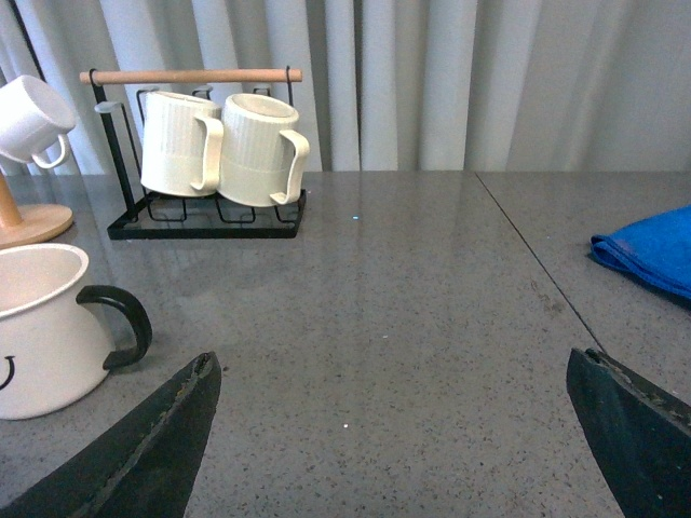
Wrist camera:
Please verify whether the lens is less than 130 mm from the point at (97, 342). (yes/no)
no
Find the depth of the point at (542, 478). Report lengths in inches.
9.6 in or so.
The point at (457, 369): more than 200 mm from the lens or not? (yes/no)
yes
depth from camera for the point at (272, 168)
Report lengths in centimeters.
It's about 44.8 cm away.
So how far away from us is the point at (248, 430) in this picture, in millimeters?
I'd say 276 mm.
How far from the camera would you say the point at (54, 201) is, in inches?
The point at (54, 201) sits about 25.0 in away.
